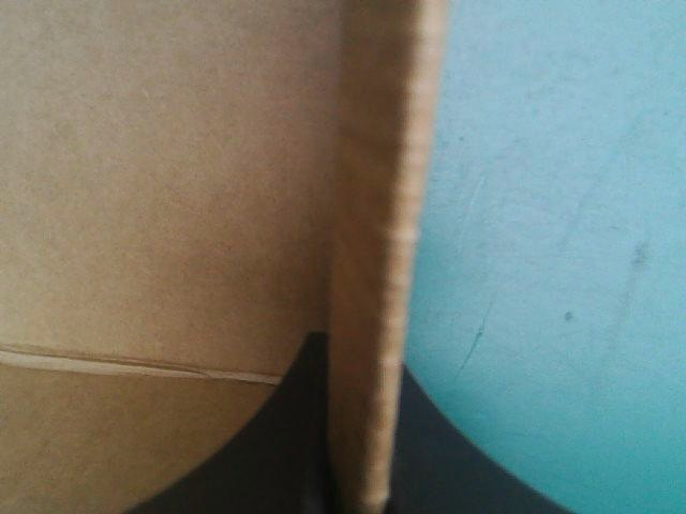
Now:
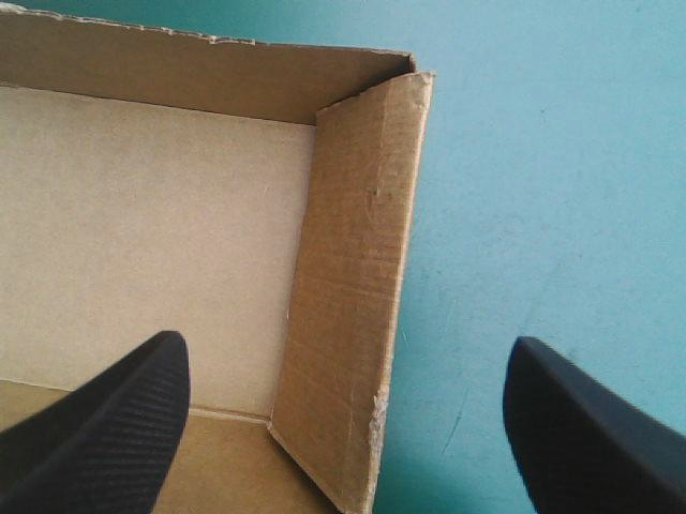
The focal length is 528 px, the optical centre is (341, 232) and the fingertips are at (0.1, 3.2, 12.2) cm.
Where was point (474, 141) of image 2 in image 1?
out of view
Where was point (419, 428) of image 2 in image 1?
[427, 347]
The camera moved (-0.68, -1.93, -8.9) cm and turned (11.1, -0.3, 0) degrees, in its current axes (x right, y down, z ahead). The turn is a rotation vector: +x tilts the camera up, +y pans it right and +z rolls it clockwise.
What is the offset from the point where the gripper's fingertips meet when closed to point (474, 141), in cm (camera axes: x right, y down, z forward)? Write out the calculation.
Same point in image 1: out of view, so can't triangulate
Estimated depth: about 31.5 cm
Right of the camera = (x - centre x) * depth / focal length = (474 - 341) * 31.5 / 528 = 7.9 cm
Down from the camera = (y - centre y) * depth / focal length = (141 - 232) * 31.5 / 528 = -5.4 cm
From the fingertips = (right, down, depth) - fingertips = (7.9, -5.4, 31.5) - (0.1, 3.2, 12.2) = (7.8, -8.6, 19.3) cm
Between the fingers? no
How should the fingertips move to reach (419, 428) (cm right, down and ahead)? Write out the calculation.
Same point in image 1: (427, 347)
Lens distortion: small
Without the rotation = (427, 347) rotated by (-11.1, 0.3, 0) degrees = (435, 461)
Shift in y = 461 - 428 = 33 px
Pixels from centre = 461 - 232 = 229 px
Depth = (focal length * move down - pixels from centre * move ahead) / shift = (528 * (-1.93) - 229 * (-8.9)) / 33 = (-1019.04 - (-2038.1)) / 33 = 1019.06 / 33 = 30.9 cm
Right of the camera = (x - centre x) * depth / focal length = (419 - 341) * 30.9 / 528 = 4.6 cm
Down from the camera = (y - centre y) * depth / focal length = (428 - 232) * 30.9 / 528 = 11.5 cm
From the fingertips = (right, down, depth) - fingertips = (4.6, 11.5, 30.9) - (0.1, 3.2, 12.2) = (4.5, 8.3, 18.7) cm
Between the fingers? no
